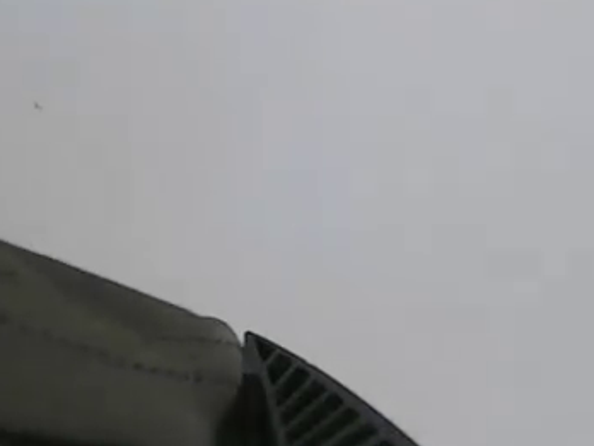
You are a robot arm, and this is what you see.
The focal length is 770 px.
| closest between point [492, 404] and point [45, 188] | Point [45, 188] |
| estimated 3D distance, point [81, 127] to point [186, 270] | 96 millimetres |
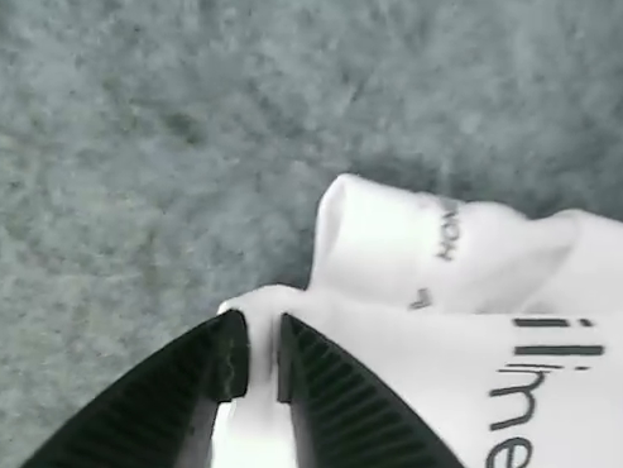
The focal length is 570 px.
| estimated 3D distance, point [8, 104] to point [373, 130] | 80 millimetres |
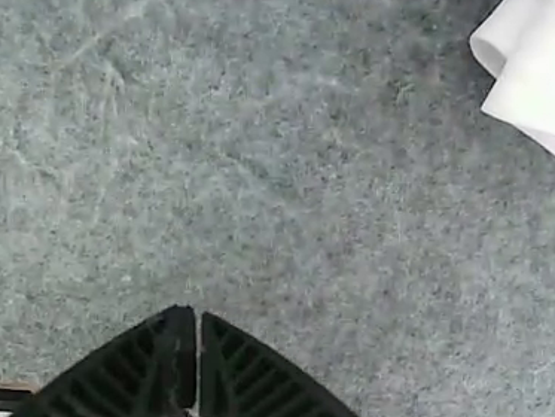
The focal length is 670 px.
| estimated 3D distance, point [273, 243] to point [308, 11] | 73 millimetres |
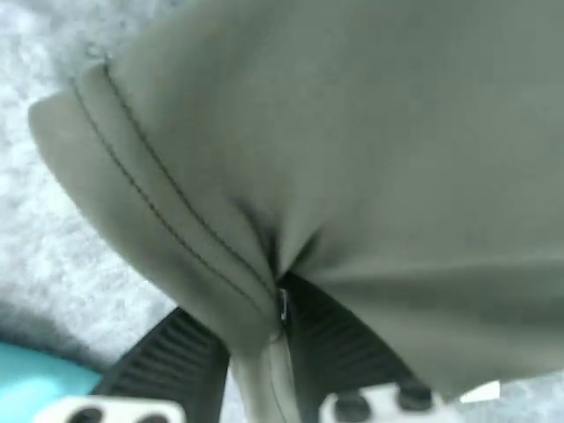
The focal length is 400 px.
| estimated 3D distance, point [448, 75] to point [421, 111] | 10 millimetres |
